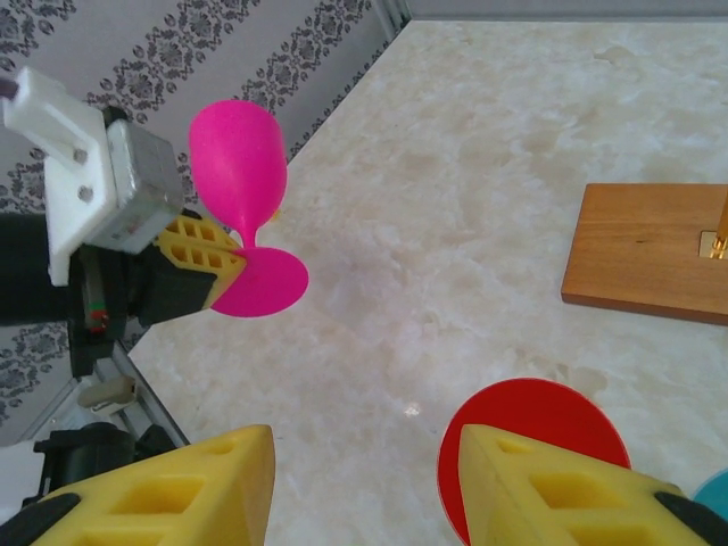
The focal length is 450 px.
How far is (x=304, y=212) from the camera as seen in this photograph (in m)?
0.623

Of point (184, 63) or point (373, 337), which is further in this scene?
point (184, 63)

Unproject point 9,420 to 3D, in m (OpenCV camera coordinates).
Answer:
(-0.503, 0.202, 0.628)

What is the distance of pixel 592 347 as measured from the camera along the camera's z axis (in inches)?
14.45

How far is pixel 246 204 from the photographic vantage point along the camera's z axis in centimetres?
33.6

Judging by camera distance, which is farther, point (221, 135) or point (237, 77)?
point (237, 77)

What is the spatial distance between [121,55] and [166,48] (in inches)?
2.35

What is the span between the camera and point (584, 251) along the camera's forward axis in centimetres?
39.0

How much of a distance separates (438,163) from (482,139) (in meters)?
0.060

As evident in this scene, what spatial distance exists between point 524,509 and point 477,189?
0.478 metres

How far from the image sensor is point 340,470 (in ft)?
1.341

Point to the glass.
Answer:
(239, 159)

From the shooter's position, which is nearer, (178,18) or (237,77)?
(178,18)

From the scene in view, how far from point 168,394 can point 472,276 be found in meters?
0.398

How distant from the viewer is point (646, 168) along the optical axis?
1.398 feet

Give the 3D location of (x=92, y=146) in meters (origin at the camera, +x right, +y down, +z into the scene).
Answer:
(-0.107, -0.052, 0.174)

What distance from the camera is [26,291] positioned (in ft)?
0.670

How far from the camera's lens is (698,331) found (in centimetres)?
33.9
